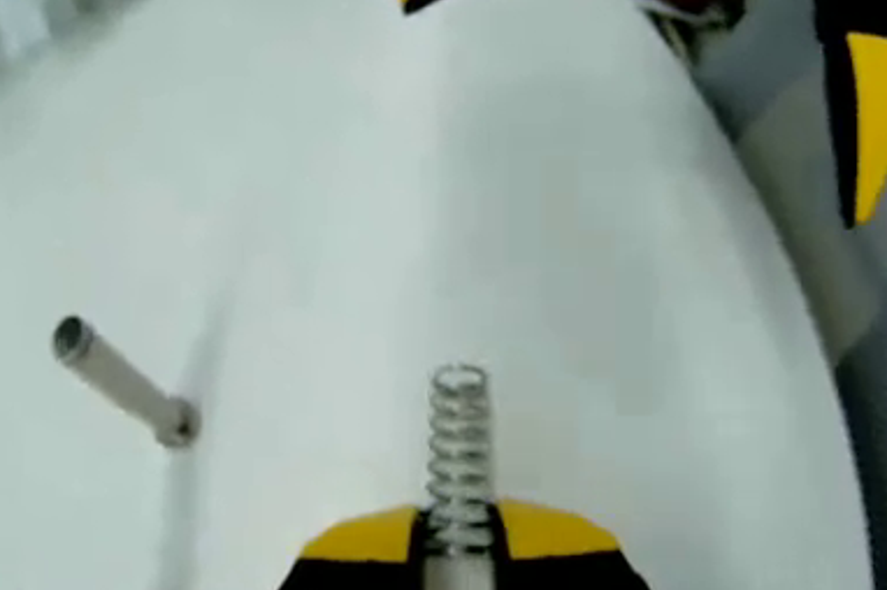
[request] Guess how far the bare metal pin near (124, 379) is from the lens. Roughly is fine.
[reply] 10 cm
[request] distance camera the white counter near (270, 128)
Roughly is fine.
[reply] 21 cm
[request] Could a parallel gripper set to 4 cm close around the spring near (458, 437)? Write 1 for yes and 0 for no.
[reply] 1
